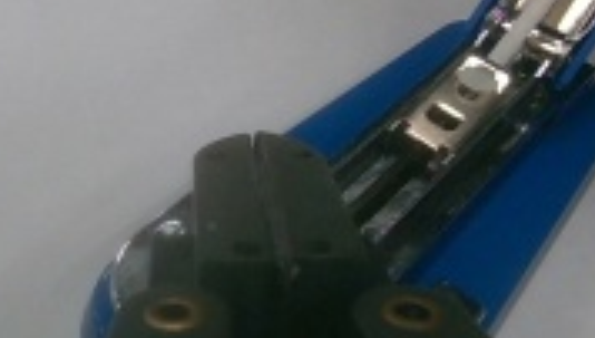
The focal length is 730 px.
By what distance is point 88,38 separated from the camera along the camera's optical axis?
0.181 meters

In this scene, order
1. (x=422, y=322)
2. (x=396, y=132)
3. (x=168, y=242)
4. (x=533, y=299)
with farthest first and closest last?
(x=533, y=299)
(x=396, y=132)
(x=168, y=242)
(x=422, y=322)

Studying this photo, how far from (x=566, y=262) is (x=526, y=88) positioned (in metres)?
0.037

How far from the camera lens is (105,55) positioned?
17.8cm

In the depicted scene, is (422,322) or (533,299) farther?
(533,299)

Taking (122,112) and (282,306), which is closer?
(282,306)

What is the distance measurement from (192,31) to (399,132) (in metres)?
0.082

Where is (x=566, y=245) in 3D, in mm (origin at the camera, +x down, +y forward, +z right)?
(16, 163, 55)

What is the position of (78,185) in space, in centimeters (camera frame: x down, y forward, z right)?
(0.4, 14.9, -4.6)

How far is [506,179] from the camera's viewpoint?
0.156 m

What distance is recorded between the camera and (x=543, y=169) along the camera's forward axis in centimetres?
16.3

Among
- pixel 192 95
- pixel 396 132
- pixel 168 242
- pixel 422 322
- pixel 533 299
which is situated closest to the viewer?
pixel 422 322

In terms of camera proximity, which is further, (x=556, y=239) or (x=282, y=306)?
(x=556, y=239)

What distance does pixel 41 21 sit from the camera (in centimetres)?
18.3

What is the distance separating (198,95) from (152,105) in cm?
1.2

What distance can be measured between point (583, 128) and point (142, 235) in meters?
0.112

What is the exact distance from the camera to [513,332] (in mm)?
145

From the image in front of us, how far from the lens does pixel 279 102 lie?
178 mm

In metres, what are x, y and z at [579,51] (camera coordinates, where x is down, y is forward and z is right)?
(-0.025, 0.163, 0.058)

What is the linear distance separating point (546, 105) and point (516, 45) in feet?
0.047

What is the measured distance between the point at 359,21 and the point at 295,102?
0.041m

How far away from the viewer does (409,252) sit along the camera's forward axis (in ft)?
0.347

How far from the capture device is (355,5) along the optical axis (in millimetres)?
211
